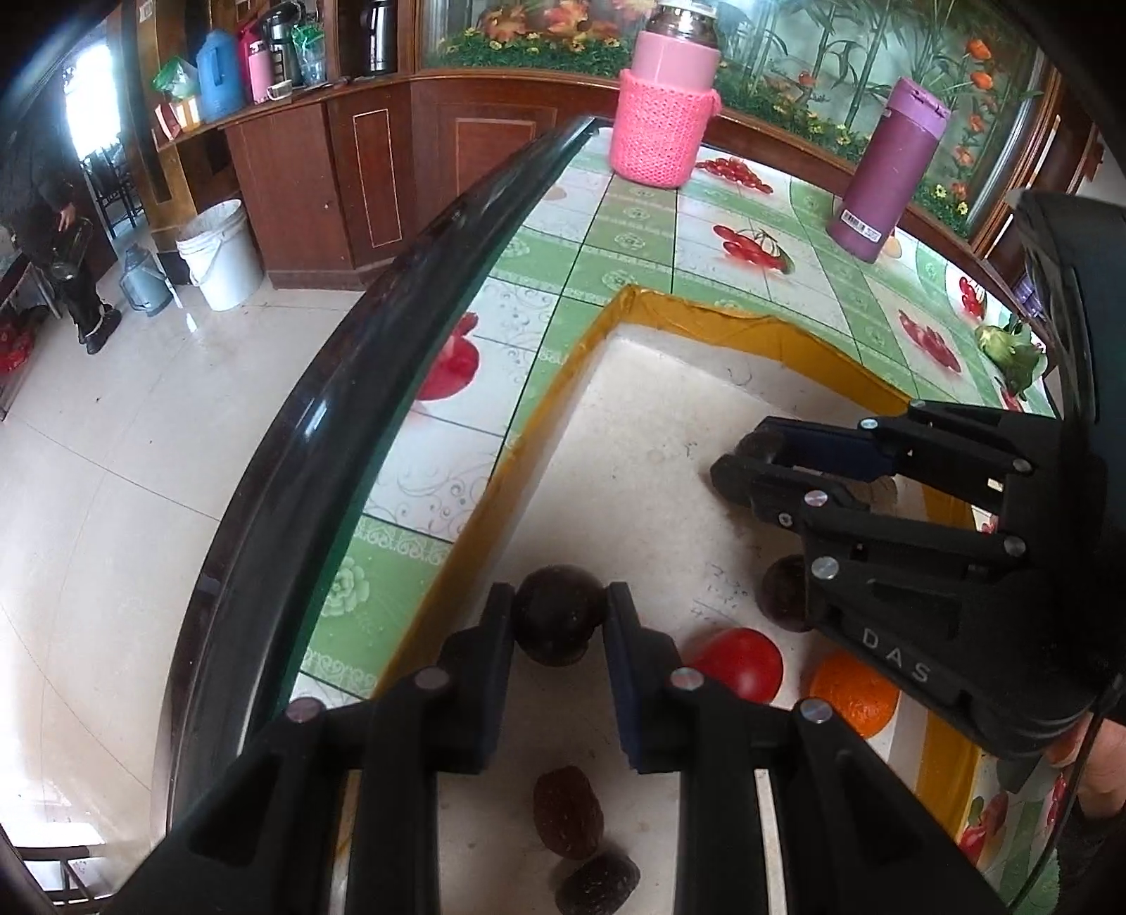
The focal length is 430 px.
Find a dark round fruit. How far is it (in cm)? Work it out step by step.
Pixel: (560, 620)
Opposite edges: (517, 591), (592, 635)
Size in the image = √((592 − 517)² + (635 − 591)²) = 87 px
True size ≈ 2.3 cm
Distance from the camera = focal length × true size ÷ size in the image = 430 × 2.3 ÷ 87 = 11.4 cm
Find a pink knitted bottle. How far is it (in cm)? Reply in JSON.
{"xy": [666, 120], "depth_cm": 24.3}
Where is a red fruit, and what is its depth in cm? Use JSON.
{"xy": [739, 662], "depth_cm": 10.7}
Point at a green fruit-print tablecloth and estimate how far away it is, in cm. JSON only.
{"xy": [634, 233], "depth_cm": 25.4}
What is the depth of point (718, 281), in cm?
23.7
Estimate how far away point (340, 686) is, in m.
0.114
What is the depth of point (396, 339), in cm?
17.2
